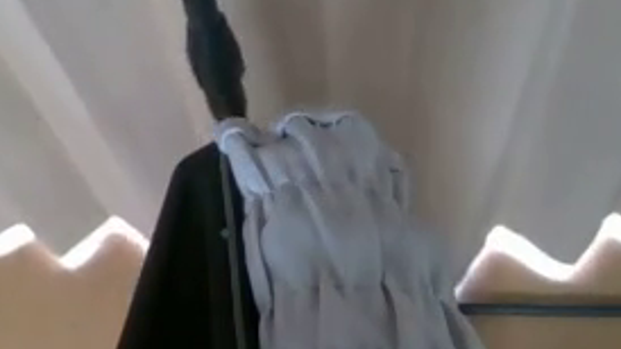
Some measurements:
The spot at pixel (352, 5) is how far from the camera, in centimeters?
That's 77.3 cm.
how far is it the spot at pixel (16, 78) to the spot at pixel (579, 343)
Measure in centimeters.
Roughly 91.2 cm.
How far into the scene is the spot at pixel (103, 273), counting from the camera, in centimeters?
About 134.9 cm.
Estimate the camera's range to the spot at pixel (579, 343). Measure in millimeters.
Depth: 1198 mm.
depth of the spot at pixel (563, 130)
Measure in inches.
Estimated at 36.0 in.
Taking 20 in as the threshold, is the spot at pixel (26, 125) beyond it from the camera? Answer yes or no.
yes
